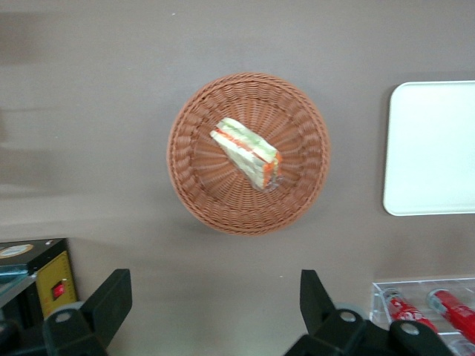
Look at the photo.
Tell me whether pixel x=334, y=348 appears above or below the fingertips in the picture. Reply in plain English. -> In the picture, pixel x=334, y=348 is below the fingertips.
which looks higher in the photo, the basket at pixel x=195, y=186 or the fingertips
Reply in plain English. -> The basket at pixel x=195, y=186 is higher in the photo.
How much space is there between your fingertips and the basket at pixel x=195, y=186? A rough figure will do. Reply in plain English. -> The distance separating the basket at pixel x=195, y=186 from the fingertips is 40 centimetres.
